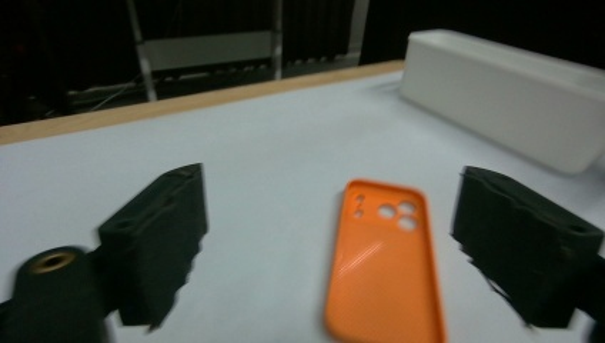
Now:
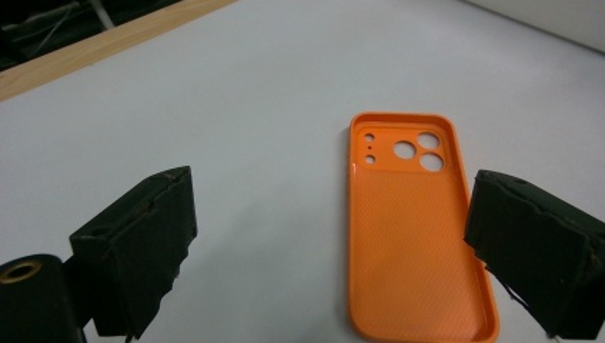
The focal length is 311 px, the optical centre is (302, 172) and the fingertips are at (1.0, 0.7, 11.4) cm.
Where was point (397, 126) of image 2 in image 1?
[383, 192]
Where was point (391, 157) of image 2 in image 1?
[376, 215]
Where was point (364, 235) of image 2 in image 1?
[346, 266]
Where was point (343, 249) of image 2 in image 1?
[327, 275]
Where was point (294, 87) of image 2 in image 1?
[305, 157]
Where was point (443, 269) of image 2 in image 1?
[406, 296]
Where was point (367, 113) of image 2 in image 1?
[361, 179]
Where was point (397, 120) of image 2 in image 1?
[384, 188]
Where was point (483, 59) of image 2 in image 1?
[456, 160]
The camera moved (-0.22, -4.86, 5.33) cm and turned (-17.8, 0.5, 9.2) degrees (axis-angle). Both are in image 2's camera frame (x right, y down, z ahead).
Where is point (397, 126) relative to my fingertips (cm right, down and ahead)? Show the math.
Same point in image 1: (383, 192)
Lens distortion: small
Without the rotation = (383, 192) rotated by (17.8, -0.5, -9.2) degrees = (377, 81)
Parallax in y = 81 - 126 = -45 px
Pixels from centre = 81 - 172 = -91 px
Depth = (focal length * move down - pixels from centre * move ahead) / parallax = (311 * (-4.86) - (-91) * 5.33) / (-45) = (-1511.46 - (-485.03)) / (-45) = -1026.43 / (-45) = 22.8 cm
Right of the camera = (x - centre x) * depth / focal length = (397 - 302) * 22.8 / 311 = 7.0 cm
Down from the camera = (y - centre y) * depth / focal length = (126 - 172) * 22.8 / 311 = -3.4 cm
From the fingertips = (right, down, depth) - fingertips = (7.0, -3.4, 22.8) - (1.0, 0.7, 11.4) = (6.0, -4.1, 11.4) cm
Between the fingers? no
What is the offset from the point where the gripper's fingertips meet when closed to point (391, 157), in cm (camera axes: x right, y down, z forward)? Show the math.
Same point in image 1: (376, 215)
Lens distortion: small
Without the rotation = (376, 215) rotated by (17.8, -0.5, -9.2) degrees = (372, 106)
Parallax in y = 106 - 157 = -51 px
Pixels from centre = 106 - 172 = -66 px
Depth = (focal length * move down - pixels from centre * move ahead) / parallax = (311 * (-4.86) - (-66) * 5.33) / (-51) = (-1511.46 - (-351.78)) / (-51) = -1159.68 / (-51) = 22.7 cm
Right of the camera = (x - centre x) * depth / focal length = (391 - 302) * 22.7 / 311 = 6.5 cm
Down from the camera = (y - centre y) * depth / focal length = (157 - 172) * 22.7 / 311 = -1.1 cm
From the fingertips = (right, down, depth) - fingertips = (6.5, -1.1, 22.7) - (1.0, 0.7, 11.4) = (5.5, -1.8, 11.3) cm
Between the fingers? no
